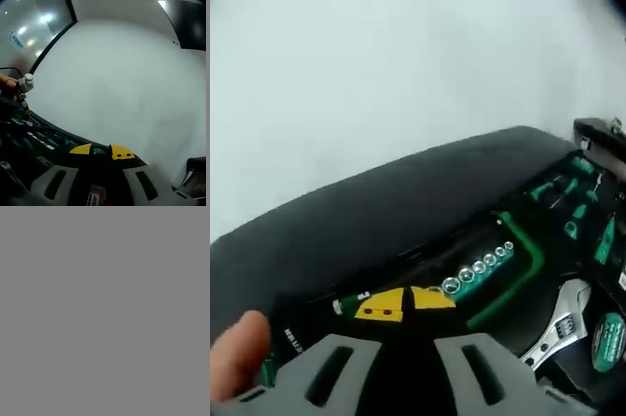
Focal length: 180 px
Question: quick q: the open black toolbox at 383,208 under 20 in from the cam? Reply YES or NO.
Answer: YES

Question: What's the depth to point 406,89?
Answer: approx. 12.8 in

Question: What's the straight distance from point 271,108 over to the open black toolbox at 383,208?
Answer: approx. 11.3 in

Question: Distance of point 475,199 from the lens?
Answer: approx. 8.3 in

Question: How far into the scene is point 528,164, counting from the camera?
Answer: approx. 10.6 in

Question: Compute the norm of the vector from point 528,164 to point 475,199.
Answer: approx. 6.0 in

